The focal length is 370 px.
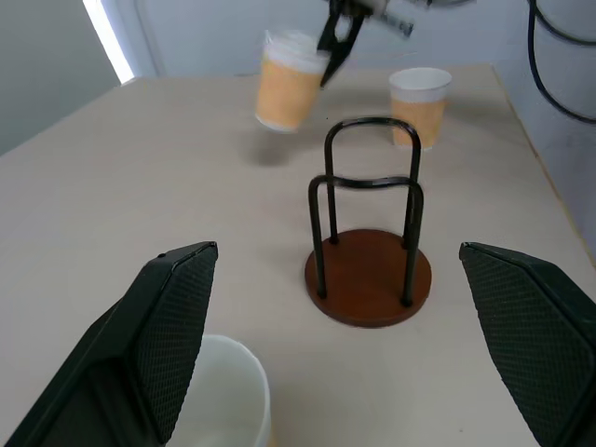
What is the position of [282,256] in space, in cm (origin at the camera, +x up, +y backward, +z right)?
(-2.8, -33.5, -1.3)

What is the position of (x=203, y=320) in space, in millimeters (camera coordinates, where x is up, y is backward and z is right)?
(-24, -92, -23)

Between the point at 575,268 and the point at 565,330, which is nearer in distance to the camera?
the point at 565,330

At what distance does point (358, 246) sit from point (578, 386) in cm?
26.0

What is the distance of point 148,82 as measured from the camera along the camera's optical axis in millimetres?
869

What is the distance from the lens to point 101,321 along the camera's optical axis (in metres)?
0.065

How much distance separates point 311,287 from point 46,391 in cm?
24.4

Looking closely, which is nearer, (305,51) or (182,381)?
(182,381)

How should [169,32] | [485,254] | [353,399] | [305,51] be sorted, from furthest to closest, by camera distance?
1. [169,32]
2. [305,51]
3. [353,399]
4. [485,254]

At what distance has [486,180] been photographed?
1.268 feet

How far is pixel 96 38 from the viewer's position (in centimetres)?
85.3

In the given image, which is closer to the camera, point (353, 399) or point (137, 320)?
point (137, 320)

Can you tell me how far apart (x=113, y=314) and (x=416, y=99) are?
1.391ft

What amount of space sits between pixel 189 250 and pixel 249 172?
1.222ft

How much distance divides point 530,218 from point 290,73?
0.269 meters

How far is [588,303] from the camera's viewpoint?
0.066 metres

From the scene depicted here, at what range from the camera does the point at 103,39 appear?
867 mm

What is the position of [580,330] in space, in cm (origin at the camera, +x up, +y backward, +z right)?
(-1.8, -6.1, 4.7)

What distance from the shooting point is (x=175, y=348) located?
0.073 m

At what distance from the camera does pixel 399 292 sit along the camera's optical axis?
27.4 cm

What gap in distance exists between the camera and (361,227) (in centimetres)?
34.8

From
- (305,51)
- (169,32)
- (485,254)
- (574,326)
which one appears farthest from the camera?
(169,32)

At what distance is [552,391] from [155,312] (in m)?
0.074
